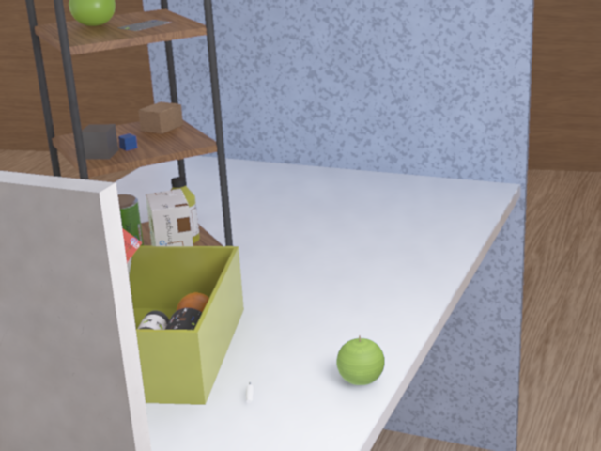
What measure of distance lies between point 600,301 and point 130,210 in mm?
1897

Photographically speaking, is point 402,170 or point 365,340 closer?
point 365,340

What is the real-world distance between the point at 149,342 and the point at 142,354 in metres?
0.024

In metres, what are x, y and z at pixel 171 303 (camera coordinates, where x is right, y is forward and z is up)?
(-0.225, 1.695, -0.137)

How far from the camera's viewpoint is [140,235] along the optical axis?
1.888 m

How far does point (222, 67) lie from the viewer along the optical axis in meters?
2.374

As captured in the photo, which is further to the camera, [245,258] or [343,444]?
[245,258]

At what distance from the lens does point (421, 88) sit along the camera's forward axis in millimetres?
2191

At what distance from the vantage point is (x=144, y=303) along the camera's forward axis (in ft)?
5.582

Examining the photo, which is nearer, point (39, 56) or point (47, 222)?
point (47, 222)

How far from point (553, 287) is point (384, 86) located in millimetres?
1371

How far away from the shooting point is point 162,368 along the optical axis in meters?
1.399

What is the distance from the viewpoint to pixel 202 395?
1407mm

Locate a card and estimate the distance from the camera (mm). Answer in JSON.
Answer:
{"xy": [145, 24], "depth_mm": 1770}

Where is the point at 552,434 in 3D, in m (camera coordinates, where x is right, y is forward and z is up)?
(0.656, 2.524, -0.543)

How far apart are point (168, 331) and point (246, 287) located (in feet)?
1.318

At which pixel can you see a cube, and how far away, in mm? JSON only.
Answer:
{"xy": [128, 142], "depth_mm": 1795}

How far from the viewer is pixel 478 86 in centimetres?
213.6

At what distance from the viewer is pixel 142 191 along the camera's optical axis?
2.275 metres
